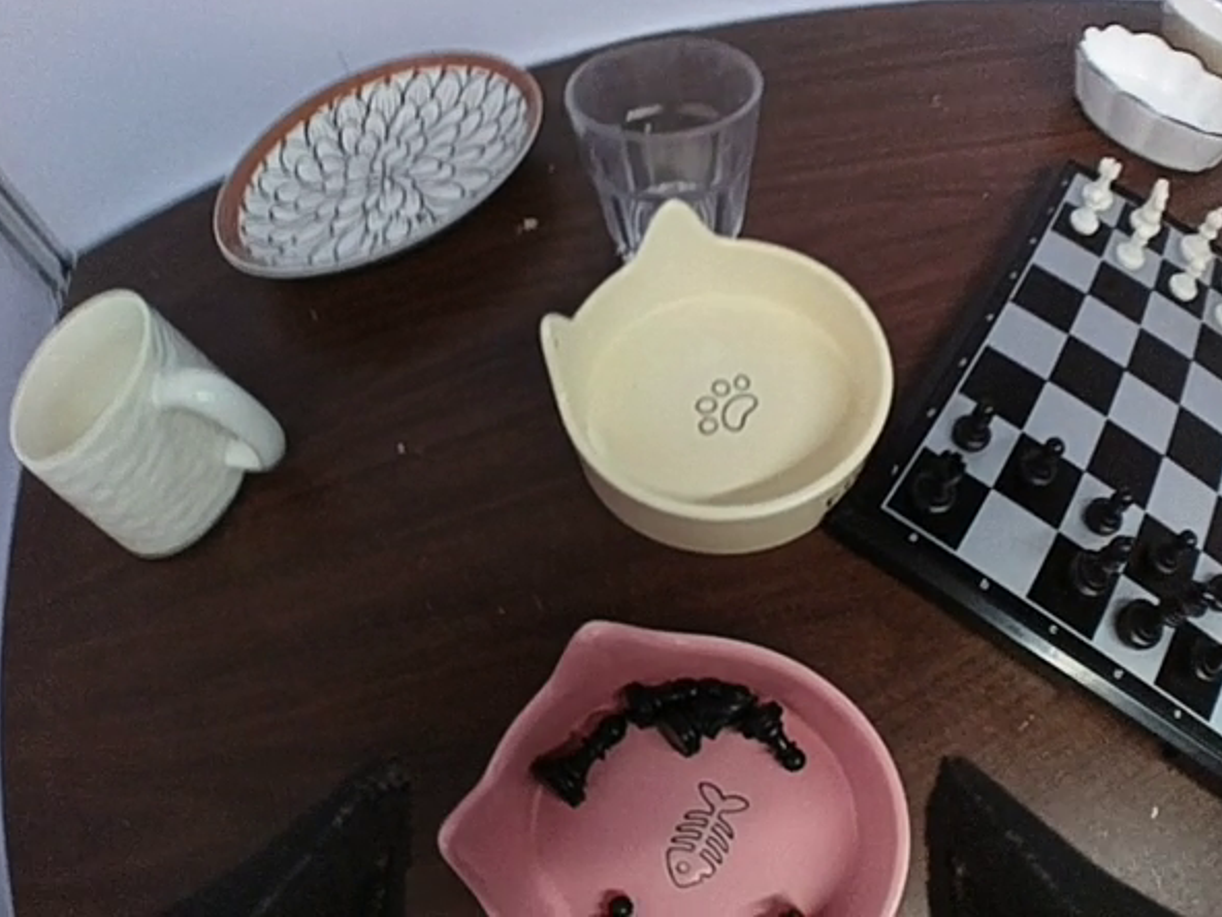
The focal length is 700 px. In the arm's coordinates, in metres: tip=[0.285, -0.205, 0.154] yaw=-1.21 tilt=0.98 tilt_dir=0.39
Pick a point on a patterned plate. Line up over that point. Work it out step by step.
Patterned plate: pixel (401, 147)
Spot straight below the gripper: (694, 815)
Offset right in the image ≈ -0.178 m
Offset up in the image ≈ 0.361 m
Image right, in the arm's axes = (cos(yaw), sin(yaw)) = (cos(-1.21), sin(-1.21)) = (0.353, -0.936)
Image up, in the arm's axes = (-sin(yaw), cos(yaw)) = (0.936, 0.353)
Move = offset right × image right + offset up × image up = -0.178 × (0.353, -0.936) + 0.361 × (0.936, 0.353) = (0.275, 0.294) m
New position = tip + move = (0.285, -0.205) + (0.275, 0.294) = (0.560, 0.089) m
Length of the move = √(0.275² + 0.294²) = 0.403 m
Lined up before moving (within 0.02 m)? 0.403 ≥ 0.02, so no
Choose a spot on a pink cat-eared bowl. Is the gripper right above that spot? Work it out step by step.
Pink cat-eared bowl: pixel (818, 839)
Spot straight below the gripper: (694, 815)
Offset right in the image ≈ 0.040 m
Offset up in the image ≈ -0.010 m
Image right, in the arm's axes = (cos(yaw), sin(yaw)) = (cos(-1.21), sin(-1.21)) = (0.353, -0.936)
Image up, in the arm's axes = (-sin(yaw), cos(yaw)) = (0.936, 0.353)
Move = offset right × image right + offset up × image up = 0.040 × (0.353, -0.936) + (-0.010) × (0.936, 0.353) = (0.005, -0.041) m
New position = tip + move = (0.285, -0.205) + (0.005, -0.041) = (0.290, -0.246) m
Length of the move = √(0.005² + (-0.041)²) = 0.041 m
Lined up (within 0.02 m)? 0.041 ≥ 0.02, so no
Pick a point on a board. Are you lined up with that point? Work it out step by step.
Board: pixel (1167, 405)
Spot straight below the gripper: (694, 815)
Offset right in the image ≈ 0.217 m
Offset up in the image ≈ 0.146 m
Image right, in the arm's axes = (cos(yaw), sin(yaw)) = (cos(-1.21), sin(-1.21)) = (0.353, -0.936)
Image up, in the arm's axes = (-sin(yaw), cos(yaw)) = (0.936, 0.353)
Move = offset right × image right + offset up × image up = 0.217 × (0.353, -0.936) + 0.146 × (0.936, 0.353) = (0.213, -0.152) m
New position = tip + move = (0.285, -0.205) + (0.213, -0.152) = (0.498, -0.357) m
Length of the move = √(0.213² + (-0.152)²) = 0.262 m
Lined up (within 0.02 m)? 0.262 ≥ 0.02, so no
